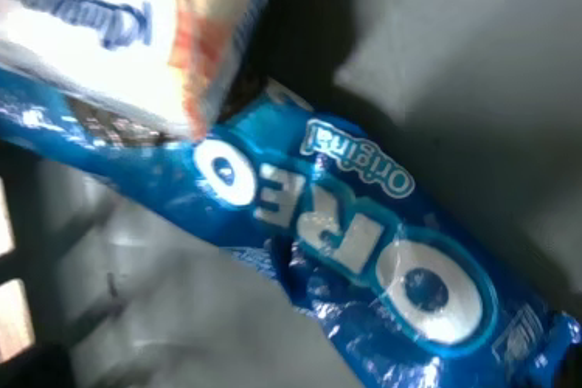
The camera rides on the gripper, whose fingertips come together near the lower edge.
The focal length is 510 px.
Input: does the gripper need to shift left to line up with the packet at column 107, row 0
Output: Yes
Input: wrist view, fingers at the blue snack bag at column 286, row 190, up or down?
Output: Up
Input: After going 2 cm forward, am I still short of the blue snack bag at column 286, row 190?
Output: Yes
